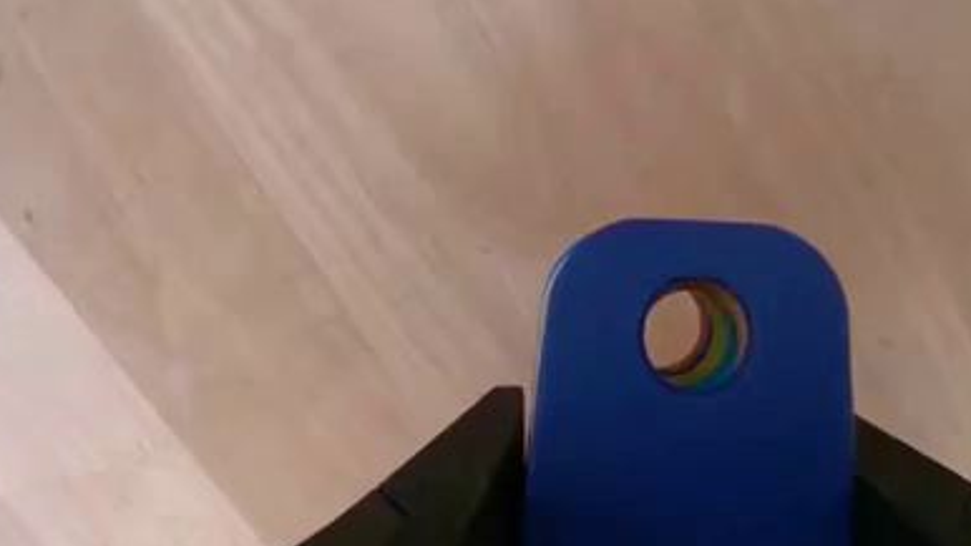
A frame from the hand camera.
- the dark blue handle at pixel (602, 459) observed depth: 8.1 centimeters
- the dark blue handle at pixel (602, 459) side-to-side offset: Left 0.8 centimeters
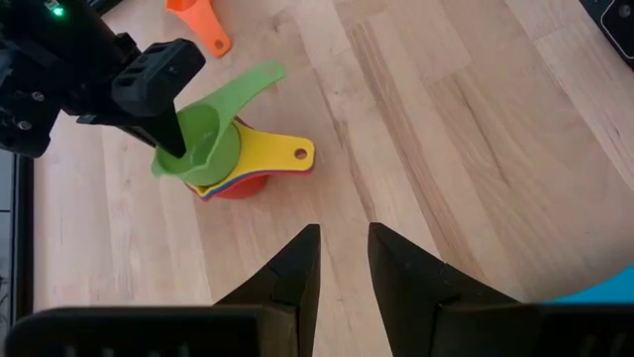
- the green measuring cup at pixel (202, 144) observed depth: 28.1 centimeters
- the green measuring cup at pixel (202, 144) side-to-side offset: Left 11.3 centimeters
